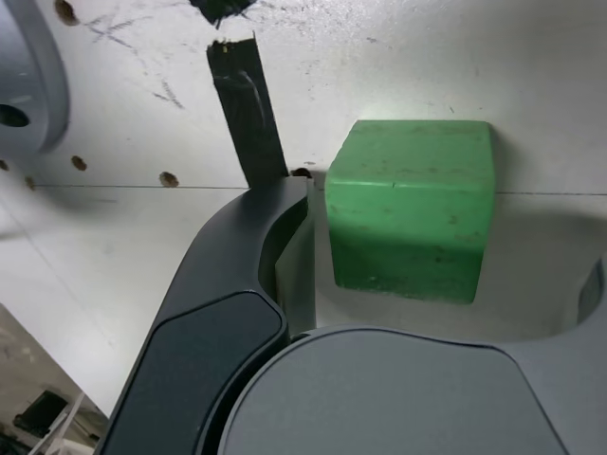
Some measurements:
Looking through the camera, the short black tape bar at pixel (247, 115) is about 12.8 cm away.
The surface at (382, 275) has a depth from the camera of 9.9 cm.
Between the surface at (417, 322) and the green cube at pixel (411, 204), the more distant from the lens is the surface at (417, 322).
